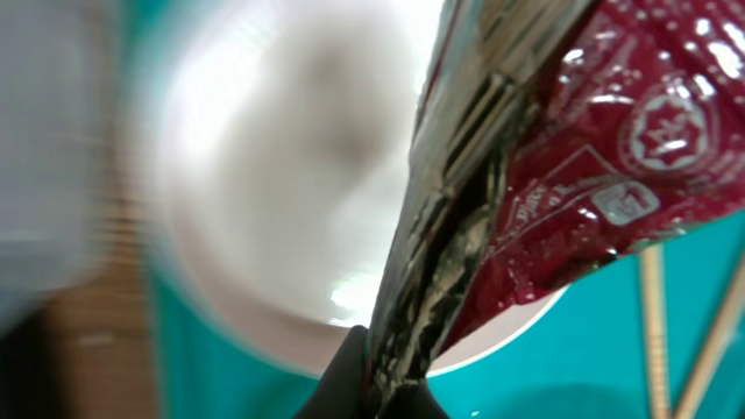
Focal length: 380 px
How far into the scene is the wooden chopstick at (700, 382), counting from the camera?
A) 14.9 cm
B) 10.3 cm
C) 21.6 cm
C
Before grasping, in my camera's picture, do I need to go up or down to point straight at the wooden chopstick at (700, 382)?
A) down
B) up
A
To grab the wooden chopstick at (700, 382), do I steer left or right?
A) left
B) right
B
